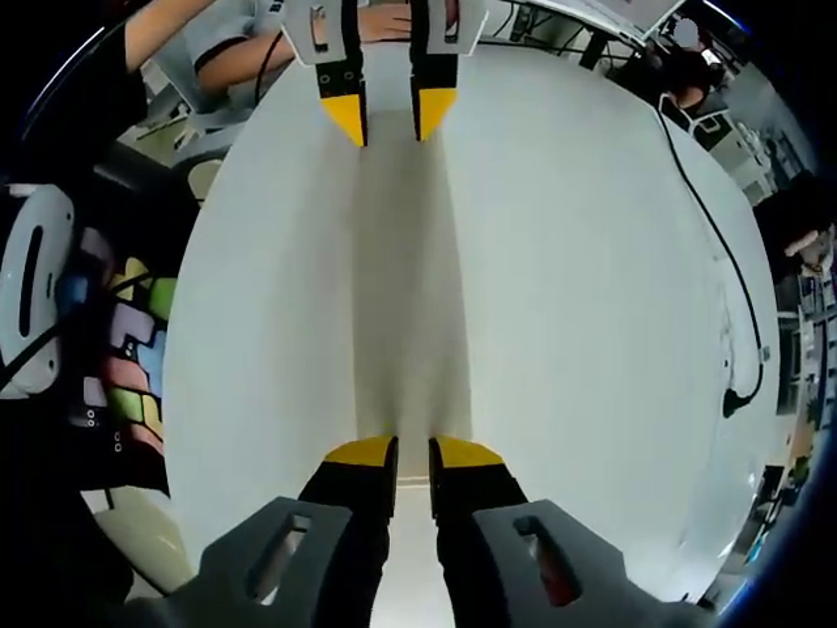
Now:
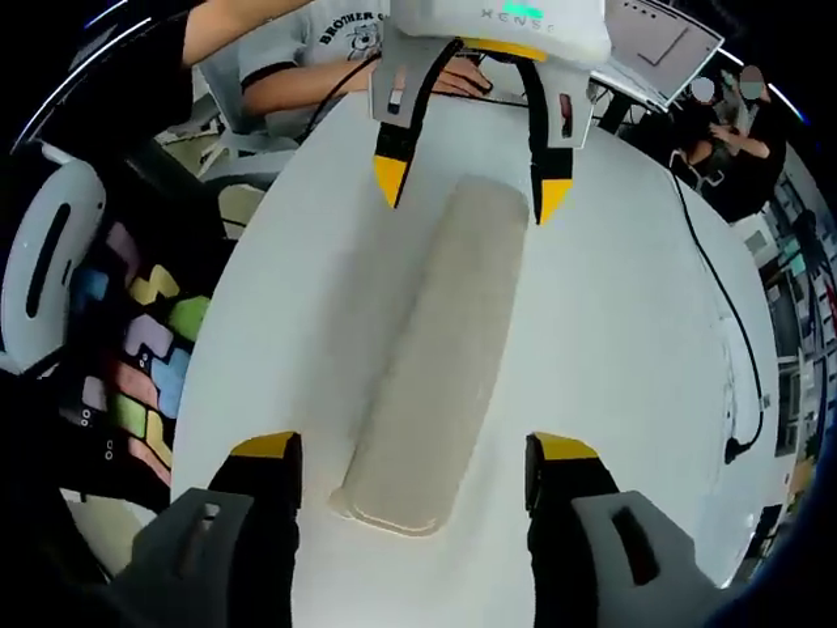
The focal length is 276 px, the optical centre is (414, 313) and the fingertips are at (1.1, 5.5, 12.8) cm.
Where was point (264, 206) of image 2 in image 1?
[221, 177]
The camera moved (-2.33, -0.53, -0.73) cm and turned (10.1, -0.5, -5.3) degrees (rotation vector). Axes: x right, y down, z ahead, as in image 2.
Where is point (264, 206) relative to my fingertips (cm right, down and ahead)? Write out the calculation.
In image 1: (221, 177)
Lens distortion: too large to triangulate
Estimated depth ≈ 20.6 cm
Right of the camera ≈ -13.3 cm
Down from the camera ≈ -9.6 cm
From the fingertips = (right, down, depth) − fingertips = (-13.3, -9.6, 20.6) − (1.1, 5.5, 12.8) = (-14.4, -15.1, 7.8) cm
Is that point where the fingertips would close? no
